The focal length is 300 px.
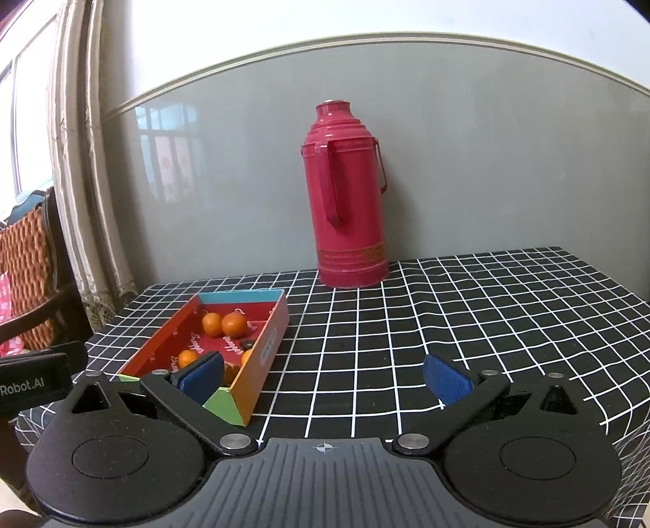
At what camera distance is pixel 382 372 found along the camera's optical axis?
0.351 meters

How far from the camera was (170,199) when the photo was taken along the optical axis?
708mm

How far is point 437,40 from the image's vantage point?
504 millimetres

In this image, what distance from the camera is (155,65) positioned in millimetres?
580

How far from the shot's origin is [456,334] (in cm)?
39.3

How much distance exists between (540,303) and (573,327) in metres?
0.088

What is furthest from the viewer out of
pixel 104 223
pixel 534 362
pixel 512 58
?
pixel 104 223

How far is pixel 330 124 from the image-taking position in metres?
0.496

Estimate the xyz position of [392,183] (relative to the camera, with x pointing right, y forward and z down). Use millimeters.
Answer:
(152, 646, -221)

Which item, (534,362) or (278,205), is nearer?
(534,362)

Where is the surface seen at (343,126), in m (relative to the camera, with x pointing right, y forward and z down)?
(0.033, 0.492, -0.277)

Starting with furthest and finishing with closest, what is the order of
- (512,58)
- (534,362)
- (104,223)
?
(104,223) → (512,58) → (534,362)

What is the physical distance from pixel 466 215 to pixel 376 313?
366 millimetres

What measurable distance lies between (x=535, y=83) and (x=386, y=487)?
0.872m

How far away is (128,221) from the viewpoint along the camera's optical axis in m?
0.743

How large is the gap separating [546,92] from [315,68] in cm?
59.0

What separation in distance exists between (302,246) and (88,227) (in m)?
0.585

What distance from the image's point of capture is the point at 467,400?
2.75 inches

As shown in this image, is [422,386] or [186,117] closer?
[422,386]

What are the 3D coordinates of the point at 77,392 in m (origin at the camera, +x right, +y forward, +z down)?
(-0.071, 0.061, 0.032)

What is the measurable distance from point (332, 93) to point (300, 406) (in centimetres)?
62.2

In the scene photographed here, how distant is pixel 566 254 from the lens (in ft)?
1.898

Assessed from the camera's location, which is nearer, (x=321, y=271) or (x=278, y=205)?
(x=321, y=271)
